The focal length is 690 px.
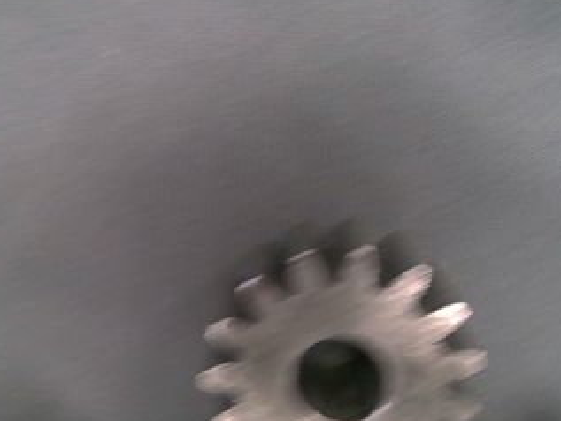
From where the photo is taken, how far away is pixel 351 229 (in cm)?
12.3

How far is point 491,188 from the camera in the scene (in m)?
0.12

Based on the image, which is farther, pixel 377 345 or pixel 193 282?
pixel 193 282

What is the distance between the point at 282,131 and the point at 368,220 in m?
0.02

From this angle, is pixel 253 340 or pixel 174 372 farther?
pixel 174 372

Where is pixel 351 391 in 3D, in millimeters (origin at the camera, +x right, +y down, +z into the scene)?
(12, 31, 116)

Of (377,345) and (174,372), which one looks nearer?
(377,345)

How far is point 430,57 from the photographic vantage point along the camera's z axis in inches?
4.63

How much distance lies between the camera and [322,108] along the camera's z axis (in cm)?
12.0

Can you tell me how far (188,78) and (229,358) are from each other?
48 millimetres

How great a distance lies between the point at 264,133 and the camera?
4.75 inches

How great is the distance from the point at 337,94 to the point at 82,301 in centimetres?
6.0

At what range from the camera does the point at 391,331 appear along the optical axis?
0.10 meters

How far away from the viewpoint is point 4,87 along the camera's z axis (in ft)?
0.40

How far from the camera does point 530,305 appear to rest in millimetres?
124

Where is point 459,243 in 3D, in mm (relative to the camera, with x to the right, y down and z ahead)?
(31, 6, 123)

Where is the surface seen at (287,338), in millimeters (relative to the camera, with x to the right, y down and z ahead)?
(1, 20, 107)

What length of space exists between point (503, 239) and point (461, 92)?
0.03m

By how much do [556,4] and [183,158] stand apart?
65 millimetres

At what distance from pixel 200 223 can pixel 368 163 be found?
0.03m

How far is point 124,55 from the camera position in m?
0.12
